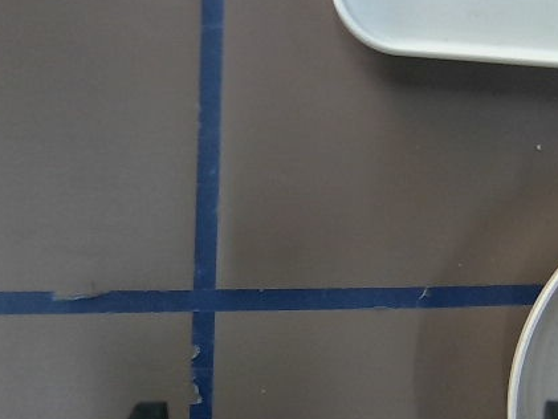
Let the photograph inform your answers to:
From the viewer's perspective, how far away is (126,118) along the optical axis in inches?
10.57

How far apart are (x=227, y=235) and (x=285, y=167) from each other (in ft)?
0.13

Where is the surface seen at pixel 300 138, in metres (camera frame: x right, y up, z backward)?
(0.010, 0.032, -0.275)

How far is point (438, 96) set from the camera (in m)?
0.28

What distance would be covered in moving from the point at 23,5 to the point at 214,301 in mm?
150

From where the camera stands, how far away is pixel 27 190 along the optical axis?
10.52 inches

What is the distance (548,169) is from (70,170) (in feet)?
0.71

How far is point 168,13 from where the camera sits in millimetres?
267

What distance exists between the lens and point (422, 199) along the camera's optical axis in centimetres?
28.2

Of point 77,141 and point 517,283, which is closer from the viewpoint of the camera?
point 77,141

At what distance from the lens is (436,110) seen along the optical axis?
0.28 metres

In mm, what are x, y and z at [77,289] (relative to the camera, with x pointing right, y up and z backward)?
(-87, -35, -272)

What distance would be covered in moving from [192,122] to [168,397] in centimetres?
12.3

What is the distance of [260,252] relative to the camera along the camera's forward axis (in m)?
0.28

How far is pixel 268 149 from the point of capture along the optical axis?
0.901 ft

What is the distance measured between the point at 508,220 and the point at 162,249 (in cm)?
16.0

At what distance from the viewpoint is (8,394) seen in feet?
0.89

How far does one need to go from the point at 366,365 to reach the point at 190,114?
140 mm

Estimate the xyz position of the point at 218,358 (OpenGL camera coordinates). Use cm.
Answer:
(-2.7, -6.7, -27.9)
